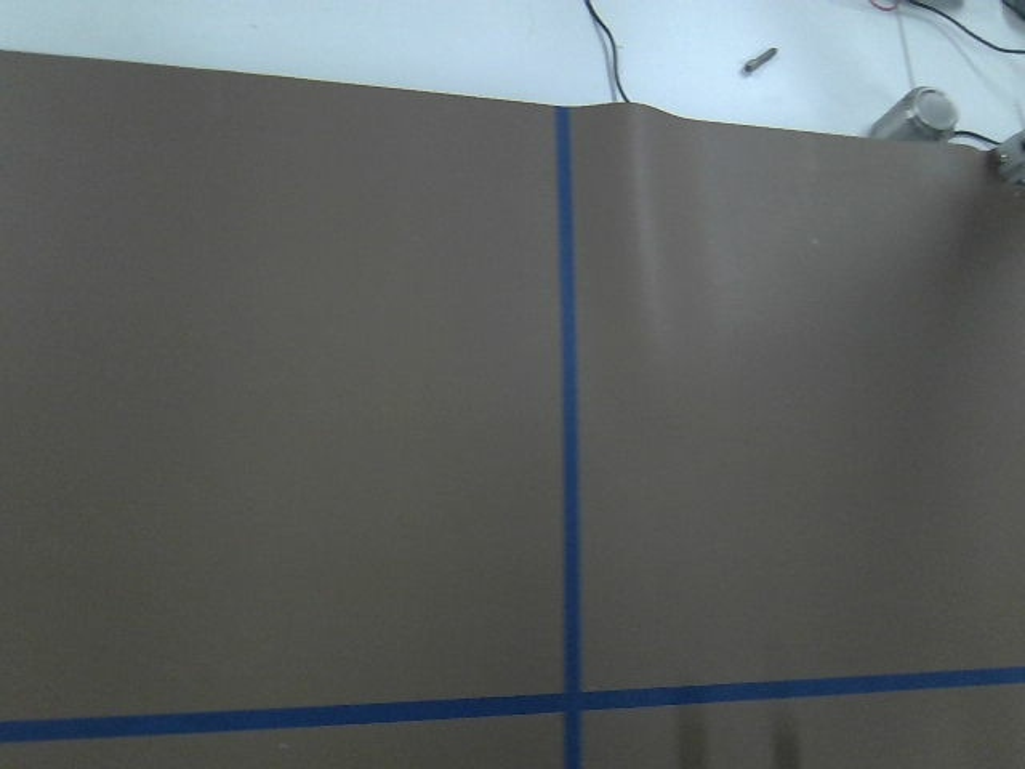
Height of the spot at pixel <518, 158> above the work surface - 0.0 centimeters.
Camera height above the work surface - 44.7 centimeters.
